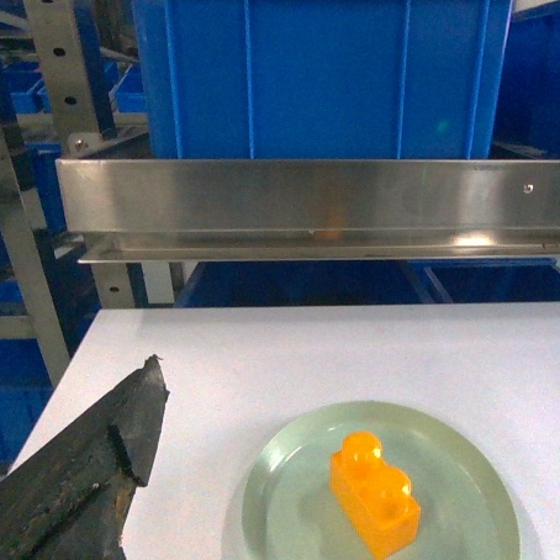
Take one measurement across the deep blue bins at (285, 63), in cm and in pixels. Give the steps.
True size: about 31.3 cm
Edge pixels: (141, 63), (501, 63)
Size in the image = 501 - 141 = 360 px
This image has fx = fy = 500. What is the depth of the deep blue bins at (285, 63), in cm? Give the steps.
Distance from the camera = focal length * true size / size in the image = 500 * 31.3 / 360 = 43.5 cm
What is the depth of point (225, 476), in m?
0.37
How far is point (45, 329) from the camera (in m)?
0.66
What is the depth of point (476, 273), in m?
1.27
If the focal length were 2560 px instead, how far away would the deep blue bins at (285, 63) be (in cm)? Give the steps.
Distance from the camera = focal length * true size / size in the image = 2560 * 31.3 / 360 = 222.6 cm
